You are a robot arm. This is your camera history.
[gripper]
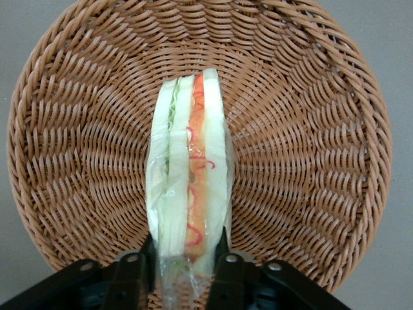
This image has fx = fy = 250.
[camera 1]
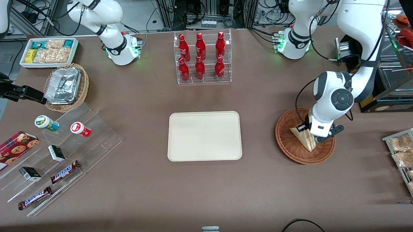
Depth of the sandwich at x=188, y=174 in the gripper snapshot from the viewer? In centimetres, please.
~14.7 centimetres.
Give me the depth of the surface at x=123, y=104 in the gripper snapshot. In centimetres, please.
~22.6 centimetres.
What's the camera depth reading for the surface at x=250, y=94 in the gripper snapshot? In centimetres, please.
~21.5 centimetres.
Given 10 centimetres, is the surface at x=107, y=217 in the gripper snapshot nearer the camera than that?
No.
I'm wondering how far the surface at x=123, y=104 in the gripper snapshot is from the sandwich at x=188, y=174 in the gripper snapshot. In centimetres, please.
~11.8 centimetres.
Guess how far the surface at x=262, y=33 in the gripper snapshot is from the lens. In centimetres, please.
~18.7 centimetres.
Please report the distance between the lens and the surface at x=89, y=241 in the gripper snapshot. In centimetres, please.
~23.7 centimetres.
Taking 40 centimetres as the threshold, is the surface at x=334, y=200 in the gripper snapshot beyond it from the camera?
No.
